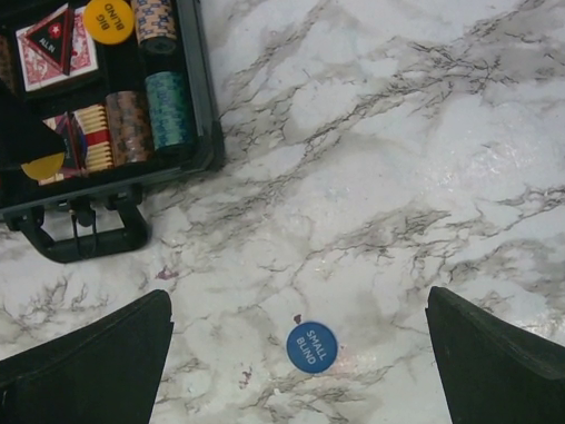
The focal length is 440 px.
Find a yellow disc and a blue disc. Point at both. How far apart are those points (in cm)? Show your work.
Yellow disc: at (108, 18), depth ~ 43.1 cm
Blue disc: at (310, 346), depth ~ 41.4 cm
Offset in the image plane ~ 38.1 cm
Depth offset = 43.1 - 41.4 = 1.7 cm
Straight-line distance = sqrt(offset in the image plane**2 + depth offset**2) = sqrt(38.1**2 + 1.7**2) = 38.1 cm
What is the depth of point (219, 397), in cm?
44.4
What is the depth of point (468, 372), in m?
0.109
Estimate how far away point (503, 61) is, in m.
0.368
